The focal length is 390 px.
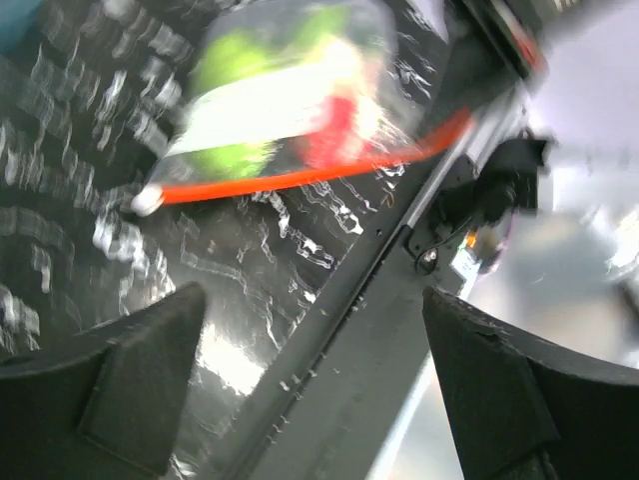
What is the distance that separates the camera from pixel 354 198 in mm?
478

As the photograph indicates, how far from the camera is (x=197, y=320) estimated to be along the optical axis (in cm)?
13.7

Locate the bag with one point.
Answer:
(291,100)

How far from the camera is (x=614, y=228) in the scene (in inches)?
29.35

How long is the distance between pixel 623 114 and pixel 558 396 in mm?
768

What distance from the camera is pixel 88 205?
13.43 inches

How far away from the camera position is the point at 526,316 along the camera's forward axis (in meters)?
0.568

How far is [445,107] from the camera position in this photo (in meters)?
0.292

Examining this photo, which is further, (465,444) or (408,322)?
(408,322)

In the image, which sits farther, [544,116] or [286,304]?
[544,116]

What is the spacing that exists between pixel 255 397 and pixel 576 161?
1.299ft

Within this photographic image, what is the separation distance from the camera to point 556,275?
2.049 feet

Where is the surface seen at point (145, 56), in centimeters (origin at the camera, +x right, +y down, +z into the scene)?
(-18.0, -19.2, 39.6)

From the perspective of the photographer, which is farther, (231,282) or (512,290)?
(512,290)

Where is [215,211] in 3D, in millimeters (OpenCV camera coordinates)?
(-107, -32, 393)

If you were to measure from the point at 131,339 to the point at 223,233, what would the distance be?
12.12 inches

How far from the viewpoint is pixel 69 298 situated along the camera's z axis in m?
0.319

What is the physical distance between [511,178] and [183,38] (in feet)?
1.267
